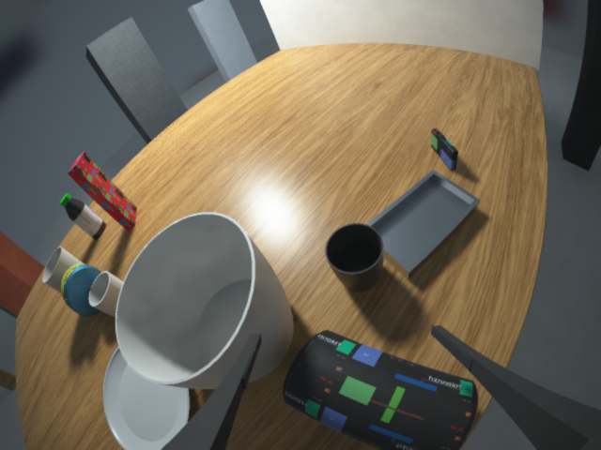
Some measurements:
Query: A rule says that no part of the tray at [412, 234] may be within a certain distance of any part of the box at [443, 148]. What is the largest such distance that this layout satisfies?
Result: 2.8 centimetres
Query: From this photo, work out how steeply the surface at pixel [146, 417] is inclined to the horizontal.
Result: 0 deg
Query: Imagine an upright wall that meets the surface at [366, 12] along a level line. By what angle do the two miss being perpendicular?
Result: 90 deg
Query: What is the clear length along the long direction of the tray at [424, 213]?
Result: 10.8 centimetres
